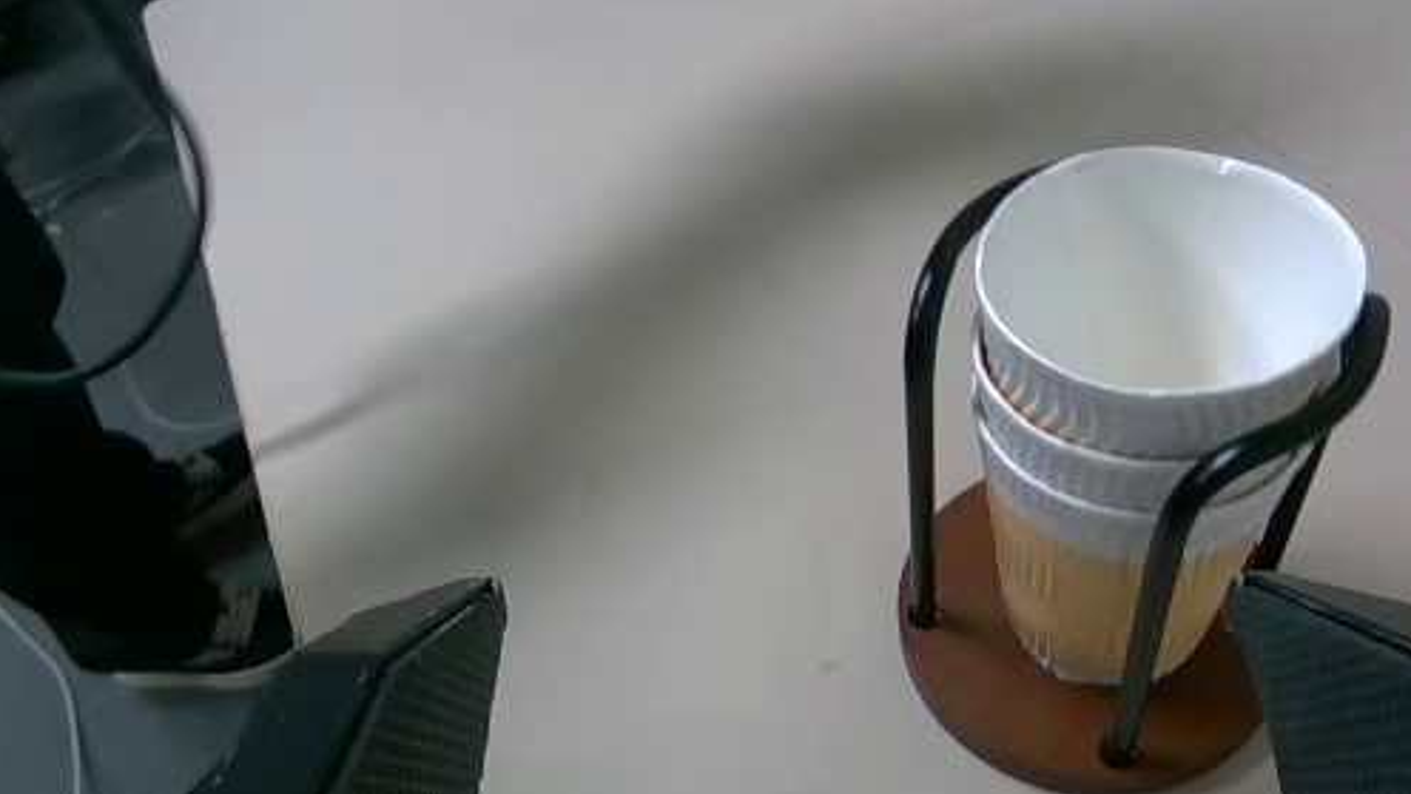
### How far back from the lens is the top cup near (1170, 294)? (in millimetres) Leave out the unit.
227

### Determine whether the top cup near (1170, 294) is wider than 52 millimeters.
Yes

